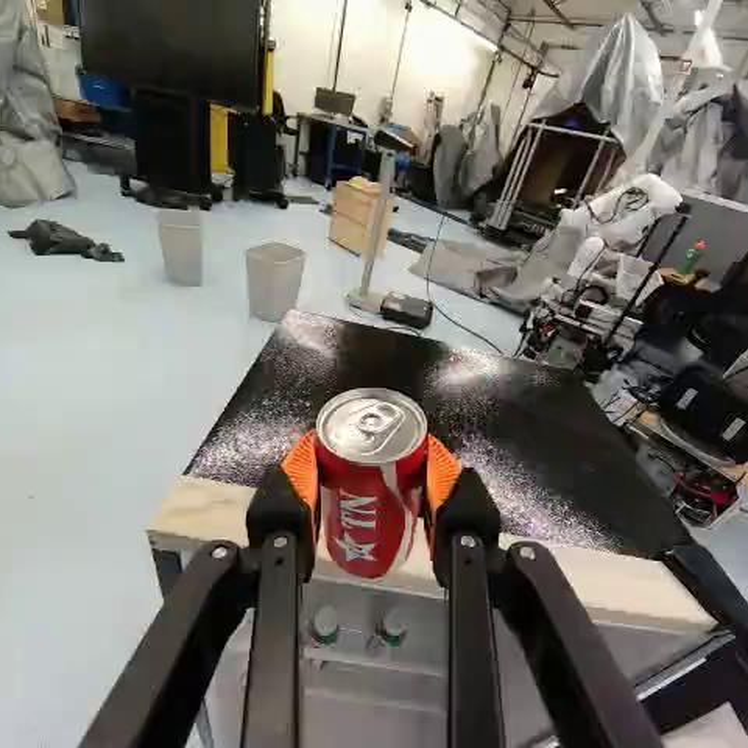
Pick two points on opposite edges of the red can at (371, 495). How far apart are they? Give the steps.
True span ≈ 11.6 cm
Endpoints: (371, 388), (371, 577)
Span in the image = 577 - 388 = 189 px
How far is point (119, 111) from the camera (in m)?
4.31
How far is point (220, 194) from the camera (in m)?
4.01
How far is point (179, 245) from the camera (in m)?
2.17
